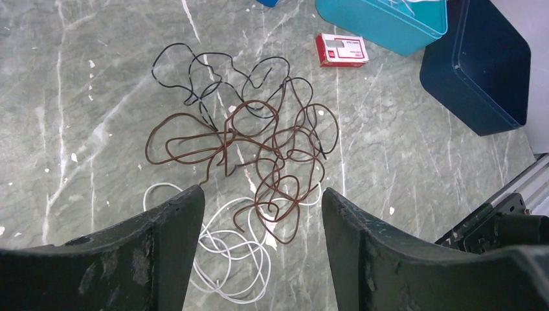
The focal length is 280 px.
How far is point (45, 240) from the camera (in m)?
0.208
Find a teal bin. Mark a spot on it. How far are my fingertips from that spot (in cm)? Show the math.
Where the fingertips would meet: pixel (262, 190), depth ≈ 14.9 cm
Teal bin: pixel (382, 21), depth ≈ 36.0 cm
Ahead = object depth - fingertip depth = 36.0 - 14.9 = 21.1 cm
Right of the fingertips ≈ 14.7 cm
Down from the fingertips ≈ -19.4 cm
Total distance = √(ahead² + right² + down²) = √(21.1² + 14.7² + (-19.4)²) = 32.2 cm
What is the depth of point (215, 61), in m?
0.290
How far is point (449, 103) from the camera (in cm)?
44.4
